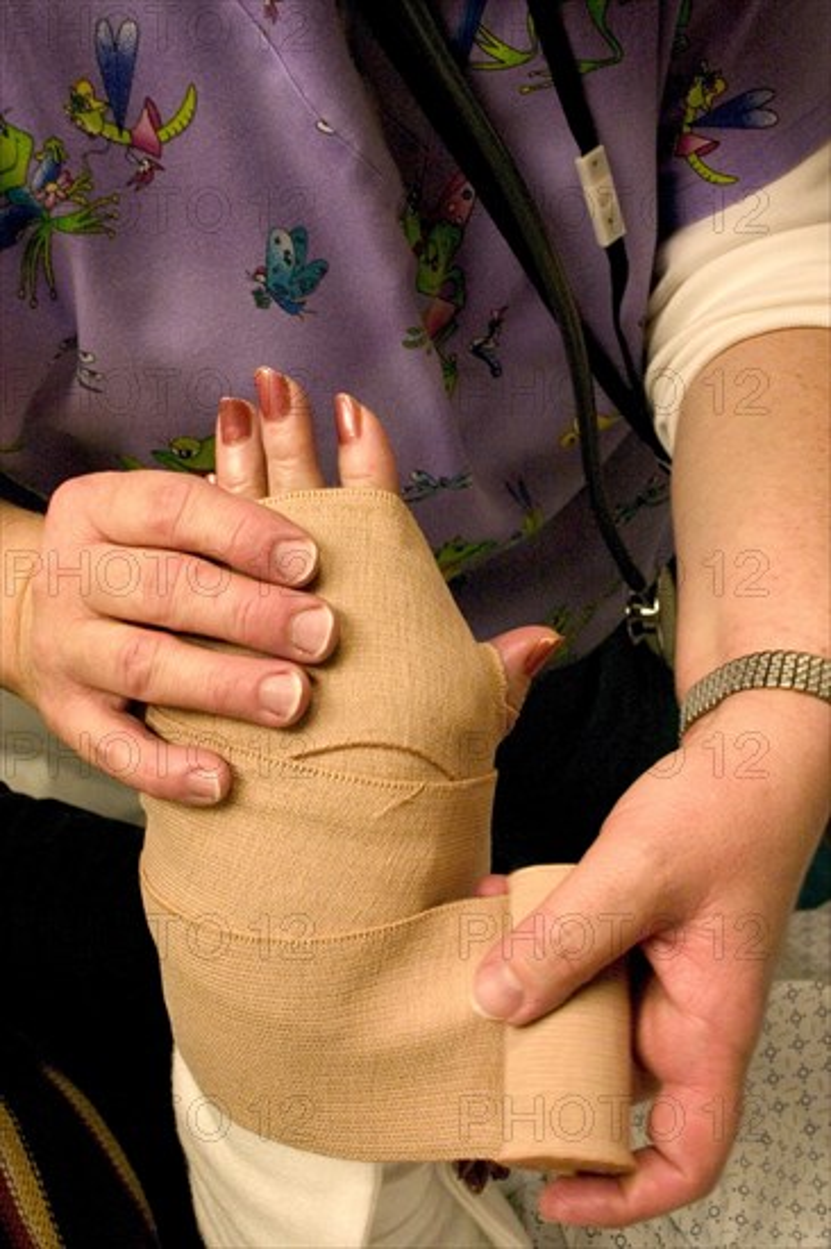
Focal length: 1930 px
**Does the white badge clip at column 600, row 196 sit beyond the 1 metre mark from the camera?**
no

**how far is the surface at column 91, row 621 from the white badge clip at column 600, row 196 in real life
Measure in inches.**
I get 7.8 inches.

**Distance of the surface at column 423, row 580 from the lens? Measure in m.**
I'd say 0.527 metres.

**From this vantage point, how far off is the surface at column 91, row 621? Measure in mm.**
It's roughly 531 millimetres from the lens.

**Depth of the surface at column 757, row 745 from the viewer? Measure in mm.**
Around 541 millimetres.

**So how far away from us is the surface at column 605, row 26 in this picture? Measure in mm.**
It's roughly 557 millimetres from the lens.

